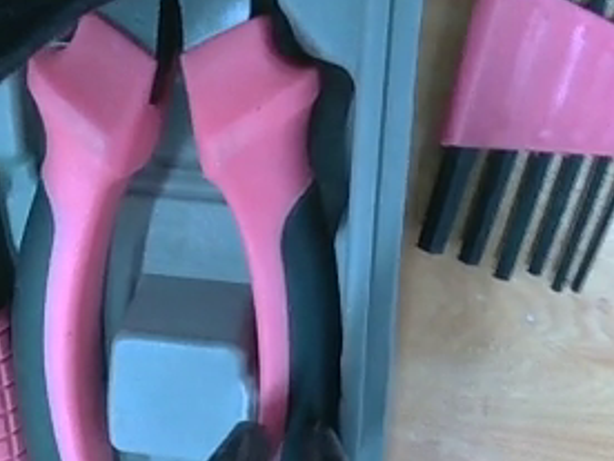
### What is the depth value of the surface at <81, 105> in cm?
13.4 centimeters

### dist the surface at <192, 190> to the surface at <81, 105> in cm?
2.5 centimeters

### Where along the depth axis is the surface at <288, 136>, counting from the camera in cm?
13.1 centimeters

